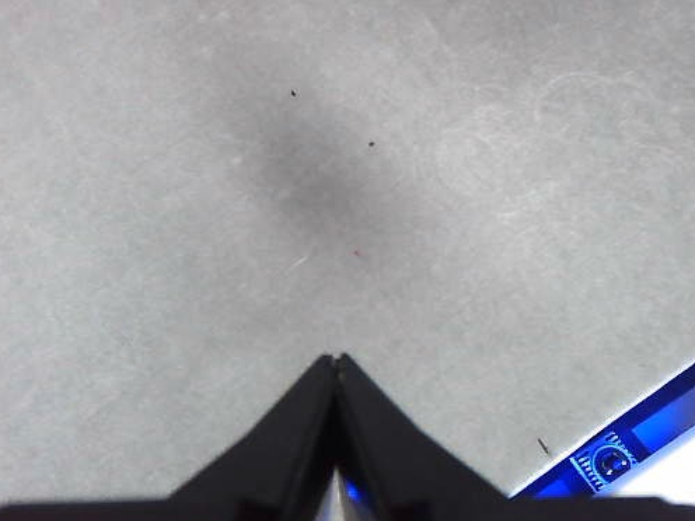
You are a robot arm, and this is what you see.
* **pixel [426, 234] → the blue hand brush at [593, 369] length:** Not in the image.
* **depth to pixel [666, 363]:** 34 cm.
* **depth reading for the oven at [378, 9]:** Oven not found.
